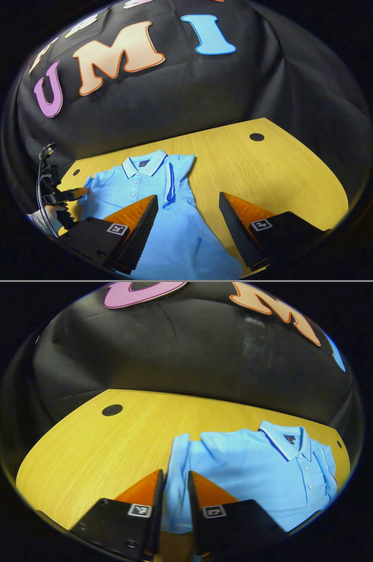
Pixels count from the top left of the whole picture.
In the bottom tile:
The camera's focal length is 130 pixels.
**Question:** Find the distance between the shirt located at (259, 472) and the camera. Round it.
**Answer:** 0.15 m.

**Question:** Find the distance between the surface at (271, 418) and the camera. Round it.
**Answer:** 0.27 m.

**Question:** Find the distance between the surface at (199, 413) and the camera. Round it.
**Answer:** 0.25 m.

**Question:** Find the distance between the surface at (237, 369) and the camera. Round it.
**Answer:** 0.25 m.

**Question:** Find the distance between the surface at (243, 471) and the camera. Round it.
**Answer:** 0.15 m.

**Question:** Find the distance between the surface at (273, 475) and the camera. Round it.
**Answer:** 0.14 m.

